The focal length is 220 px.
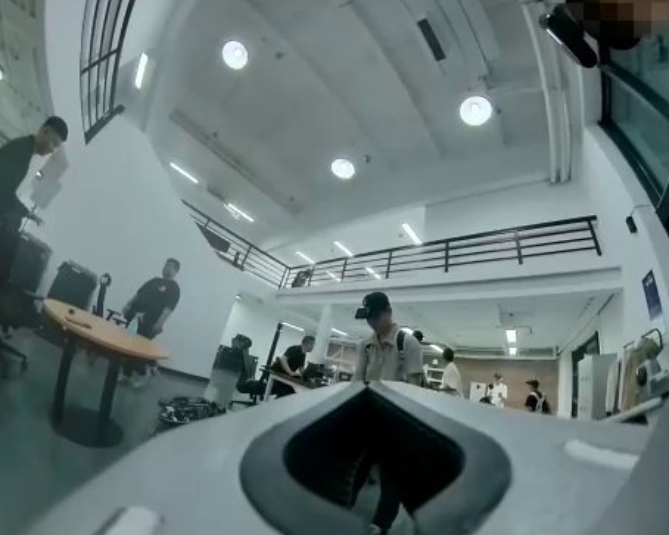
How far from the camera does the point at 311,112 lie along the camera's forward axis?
4275 mm

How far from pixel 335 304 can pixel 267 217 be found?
4.787 m

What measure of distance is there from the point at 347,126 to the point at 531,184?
12.780 feet

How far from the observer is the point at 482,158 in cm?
369.0

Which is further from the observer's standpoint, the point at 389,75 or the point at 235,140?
the point at 235,140

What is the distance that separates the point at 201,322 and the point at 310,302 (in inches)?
93.51

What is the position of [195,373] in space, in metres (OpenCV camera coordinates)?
(-2.509, 1.852, 3.459)

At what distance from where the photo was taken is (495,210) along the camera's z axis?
10.893 ft

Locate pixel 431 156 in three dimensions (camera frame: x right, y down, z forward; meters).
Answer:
(2.097, -2.495, 4.356)

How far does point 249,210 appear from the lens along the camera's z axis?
7.786 meters

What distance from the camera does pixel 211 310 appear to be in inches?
152.93

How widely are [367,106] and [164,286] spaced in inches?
194.27

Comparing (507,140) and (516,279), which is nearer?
(516,279)

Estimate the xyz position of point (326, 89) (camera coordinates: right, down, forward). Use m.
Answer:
(-0.243, -3.468, 3.676)

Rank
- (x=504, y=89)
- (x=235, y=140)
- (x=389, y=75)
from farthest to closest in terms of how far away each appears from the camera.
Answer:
(x=235, y=140) > (x=389, y=75) > (x=504, y=89)

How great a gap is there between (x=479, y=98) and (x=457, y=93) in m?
0.928

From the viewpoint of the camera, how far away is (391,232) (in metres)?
6.177

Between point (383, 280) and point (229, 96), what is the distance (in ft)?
17.683

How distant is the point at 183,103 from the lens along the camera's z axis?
4.540 meters

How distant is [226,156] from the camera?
5844 millimetres

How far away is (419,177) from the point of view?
15.029ft

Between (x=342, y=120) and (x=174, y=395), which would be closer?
(x=174, y=395)

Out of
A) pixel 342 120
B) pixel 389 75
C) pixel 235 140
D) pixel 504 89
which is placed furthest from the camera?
pixel 235 140
